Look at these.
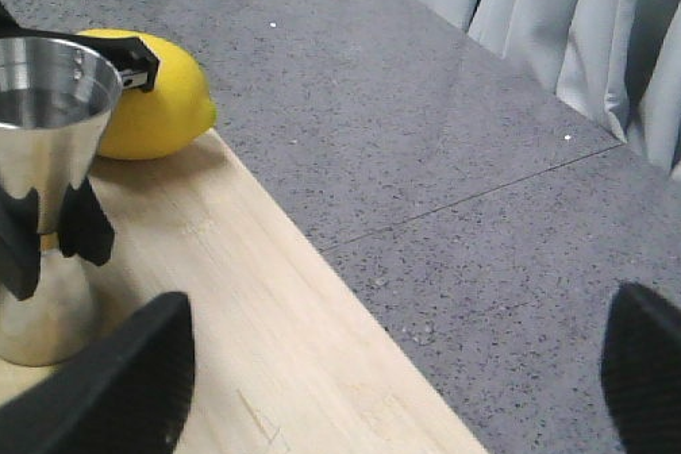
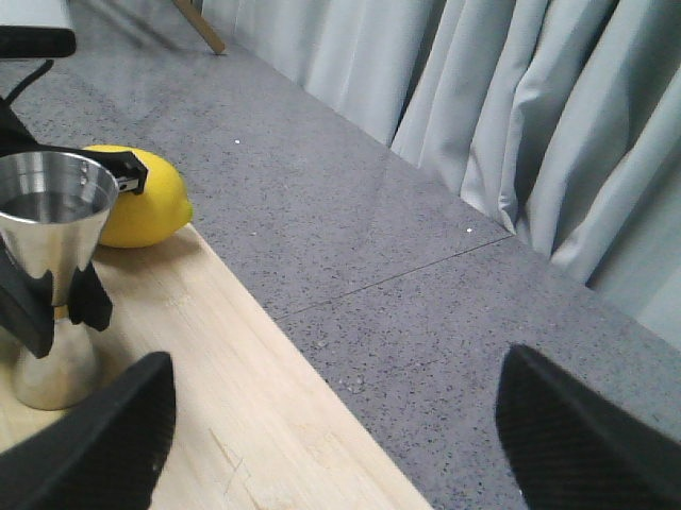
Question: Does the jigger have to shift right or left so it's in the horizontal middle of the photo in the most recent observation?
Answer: Right.

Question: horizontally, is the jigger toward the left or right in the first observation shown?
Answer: Left.

